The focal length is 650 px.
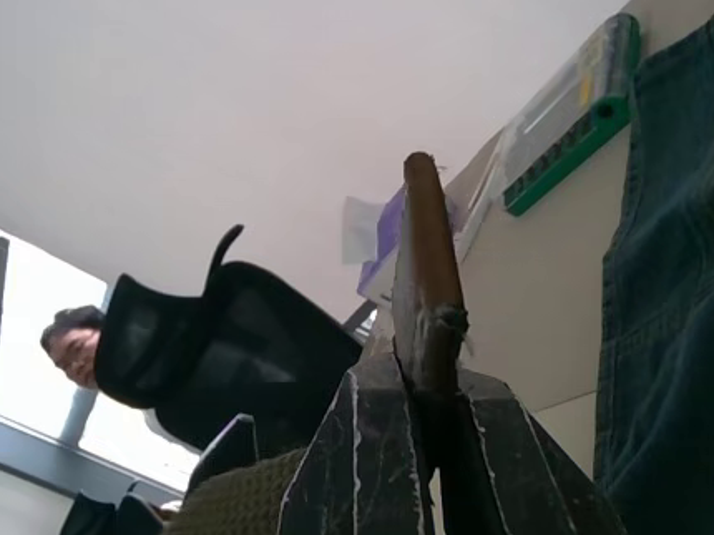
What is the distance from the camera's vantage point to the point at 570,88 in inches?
21.16

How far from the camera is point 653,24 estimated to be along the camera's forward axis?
51.2 centimetres

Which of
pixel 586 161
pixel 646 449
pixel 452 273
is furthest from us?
pixel 586 161

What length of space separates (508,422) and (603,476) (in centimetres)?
24.6

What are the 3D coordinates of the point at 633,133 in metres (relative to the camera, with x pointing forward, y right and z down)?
(0.431, 0.185, -0.089)

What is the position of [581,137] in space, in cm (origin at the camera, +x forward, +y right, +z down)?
(49.1, 17.1, -9.8)

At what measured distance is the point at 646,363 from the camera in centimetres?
30.2

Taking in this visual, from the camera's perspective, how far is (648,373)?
29.6 centimetres

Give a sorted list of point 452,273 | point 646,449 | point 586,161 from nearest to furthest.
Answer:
point 452,273, point 646,449, point 586,161

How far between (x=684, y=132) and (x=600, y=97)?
0.105 m

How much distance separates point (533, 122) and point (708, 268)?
319 mm

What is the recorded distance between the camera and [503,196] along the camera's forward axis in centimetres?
57.9

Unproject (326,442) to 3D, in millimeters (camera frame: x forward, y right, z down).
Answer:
(70, -3, 19)

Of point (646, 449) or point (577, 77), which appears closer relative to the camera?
point (646, 449)

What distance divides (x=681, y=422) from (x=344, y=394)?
217 mm

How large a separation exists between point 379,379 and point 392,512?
0.078 feet

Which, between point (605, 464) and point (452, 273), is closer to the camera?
point (452, 273)

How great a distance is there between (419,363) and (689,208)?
0.298m

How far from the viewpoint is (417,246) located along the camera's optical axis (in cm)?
8.1

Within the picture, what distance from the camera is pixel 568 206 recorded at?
488mm

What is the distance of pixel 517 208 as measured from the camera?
56.5cm

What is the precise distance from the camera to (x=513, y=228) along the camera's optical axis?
56.8cm
